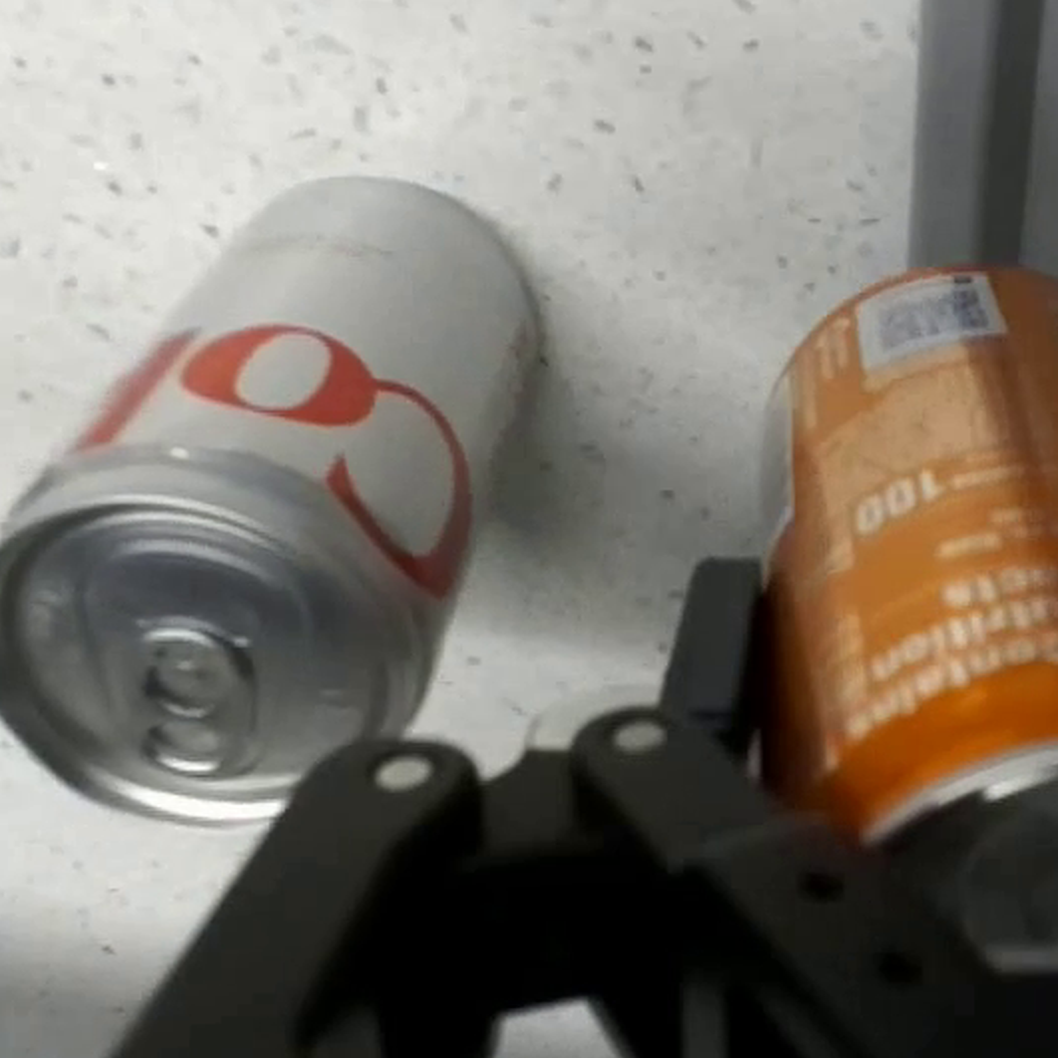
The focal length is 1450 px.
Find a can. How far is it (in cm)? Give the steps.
Location: (222, 572)
Edge pixels: (120, 377), (439, 635)
Size in pixels = √((439 − 120)² + (635 − 377)²) = 410 px
Real size ≈ 5.4 cm
Depth = focal length × real size ÷ size in pixels = 1450 × 5.4 ÷ 410 = 19.1 cm
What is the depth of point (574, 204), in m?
0.26
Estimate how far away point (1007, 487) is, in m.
0.14
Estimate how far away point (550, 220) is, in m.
0.26
